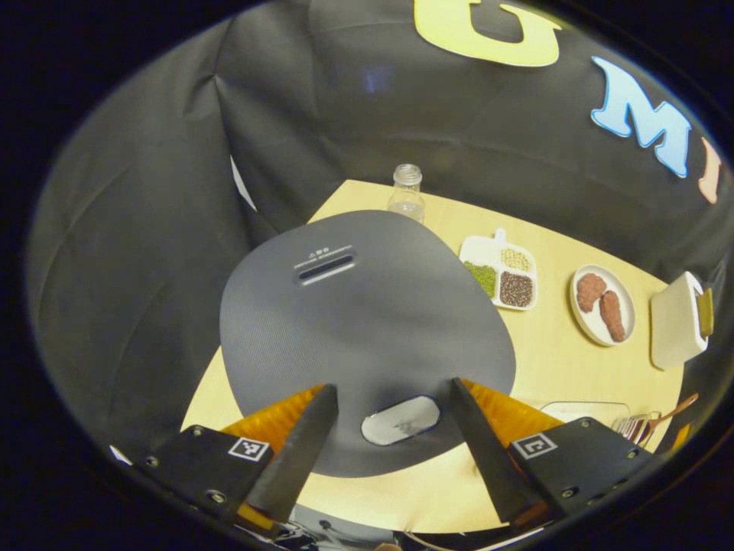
Query: Which of the two, pixel (592, 225) or pixel (551, 404), is further from the camera?
Result: Pixel (592, 225).
